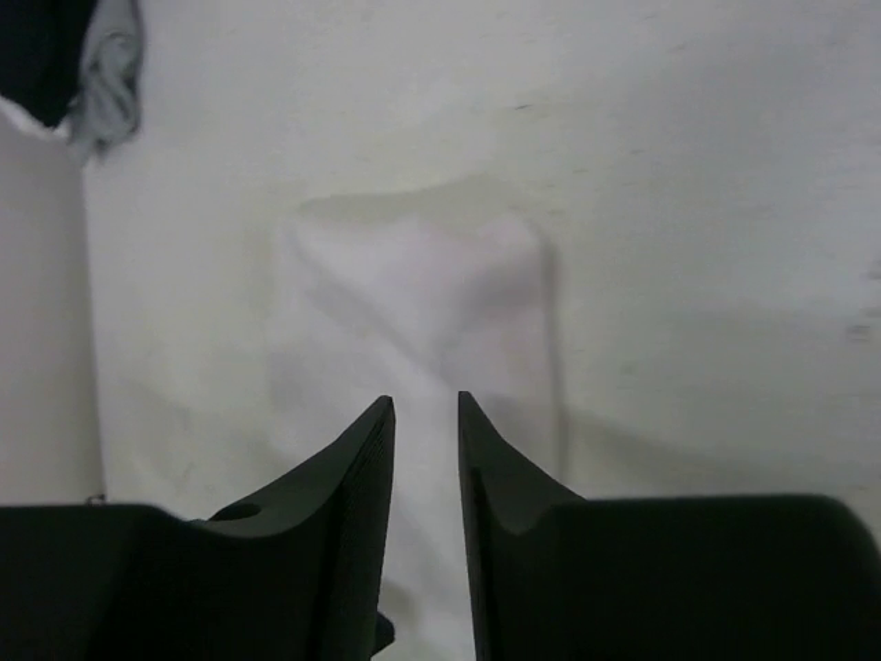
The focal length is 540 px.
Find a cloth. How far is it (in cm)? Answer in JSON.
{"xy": [105, 116], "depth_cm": 45.9}
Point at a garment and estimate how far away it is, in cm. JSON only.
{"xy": [41, 30], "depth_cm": 41.6}
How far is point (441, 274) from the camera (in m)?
0.215
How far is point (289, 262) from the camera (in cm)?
29.7
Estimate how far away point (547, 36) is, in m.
0.173
